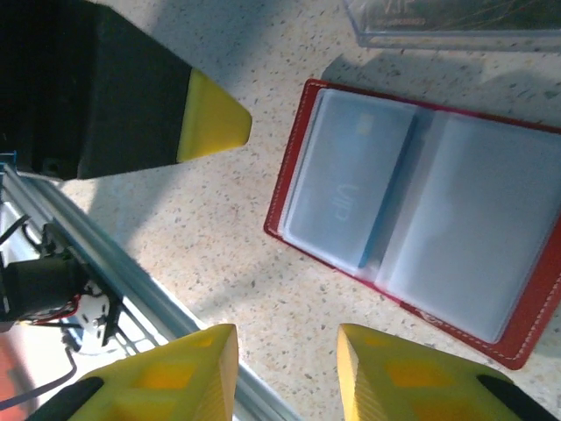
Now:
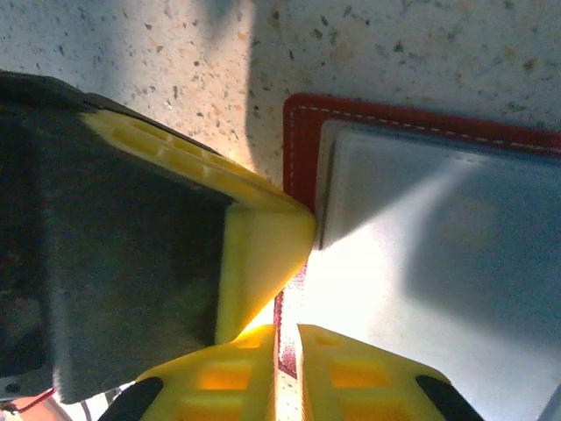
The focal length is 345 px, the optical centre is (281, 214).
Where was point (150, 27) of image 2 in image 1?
[253, 71]
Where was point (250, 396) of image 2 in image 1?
on the gripper
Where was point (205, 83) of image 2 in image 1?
[273, 98]
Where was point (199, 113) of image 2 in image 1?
[265, 112]
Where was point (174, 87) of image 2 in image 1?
[256, 98]
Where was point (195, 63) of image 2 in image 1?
[271, 89]
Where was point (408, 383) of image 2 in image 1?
on the gripper
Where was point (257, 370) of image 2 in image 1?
on the gripper
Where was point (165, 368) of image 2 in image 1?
on the gripper
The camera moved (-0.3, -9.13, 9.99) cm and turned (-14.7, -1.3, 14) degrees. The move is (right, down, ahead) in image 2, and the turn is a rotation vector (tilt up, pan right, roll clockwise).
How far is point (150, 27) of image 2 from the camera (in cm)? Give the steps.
In image 1: (253, 71)
Lens distortion: small
Without the rotation = (253, 71) rotated by (14.7, 1.3, -14) degrees = (206, -34)
Disparity in y = -34 - 27 = -61 px
Pixels from centre = -34 - 214 = -248 px
Depth = (focal length * move down - pixels from centre * move ahead) / disparity = (345 * (-9.13) - (-248) * 9.99) / (-61) = (-3149.85 - (-2477.52)) / (-61) = -672.33 / (-61) = 11.0 cm
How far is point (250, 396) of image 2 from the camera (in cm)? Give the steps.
In image 1: it moves with the camera, so can't triangulate
Estimated depth ≈ 5.7 cm
